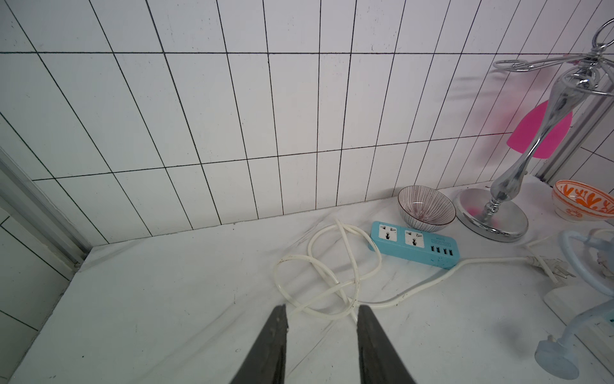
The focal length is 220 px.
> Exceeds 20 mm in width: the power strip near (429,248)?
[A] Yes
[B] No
A
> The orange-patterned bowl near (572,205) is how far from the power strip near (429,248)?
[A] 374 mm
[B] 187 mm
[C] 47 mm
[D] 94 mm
A
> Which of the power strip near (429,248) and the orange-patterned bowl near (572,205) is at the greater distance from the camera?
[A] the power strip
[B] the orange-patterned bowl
B
